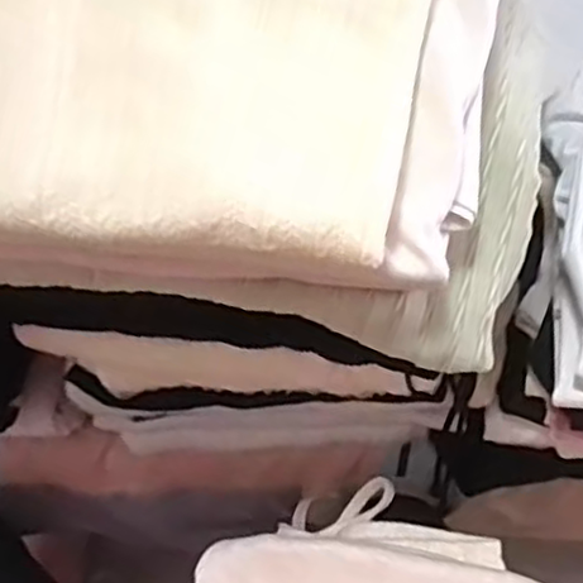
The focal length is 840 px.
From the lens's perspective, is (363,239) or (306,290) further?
(306,290)

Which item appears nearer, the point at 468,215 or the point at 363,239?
the point at 363,239

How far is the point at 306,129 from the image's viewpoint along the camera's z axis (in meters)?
0.366

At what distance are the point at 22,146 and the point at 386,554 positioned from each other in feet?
0.974

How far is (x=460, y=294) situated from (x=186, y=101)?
0.153 metres

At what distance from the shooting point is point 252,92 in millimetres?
375

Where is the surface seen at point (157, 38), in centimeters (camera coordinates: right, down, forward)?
(-5.6, -10.8, 38.8)

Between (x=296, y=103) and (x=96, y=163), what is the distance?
8.7 cm

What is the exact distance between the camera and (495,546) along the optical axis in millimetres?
514

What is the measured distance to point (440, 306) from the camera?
1.330 ft

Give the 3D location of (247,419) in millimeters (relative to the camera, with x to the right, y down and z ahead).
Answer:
(-31, 95, 621)

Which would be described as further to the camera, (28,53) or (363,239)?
(28,53)

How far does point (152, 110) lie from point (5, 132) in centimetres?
6.3

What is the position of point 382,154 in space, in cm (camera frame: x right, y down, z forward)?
(3.9, -5.7, 35.9)

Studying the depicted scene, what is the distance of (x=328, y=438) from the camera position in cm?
64.7

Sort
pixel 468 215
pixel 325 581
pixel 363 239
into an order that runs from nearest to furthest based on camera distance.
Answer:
1. pixel 363 239
2. pixel 468 215
3. pixel 325 581

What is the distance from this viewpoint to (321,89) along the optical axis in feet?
1.231

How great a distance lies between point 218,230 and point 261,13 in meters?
0.109

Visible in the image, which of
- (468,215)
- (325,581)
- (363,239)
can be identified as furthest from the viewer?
(325,581)

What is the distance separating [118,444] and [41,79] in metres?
0.355

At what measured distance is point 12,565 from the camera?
0.753 meters

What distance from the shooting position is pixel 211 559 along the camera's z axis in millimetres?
523

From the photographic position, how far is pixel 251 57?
38.1 centimetres
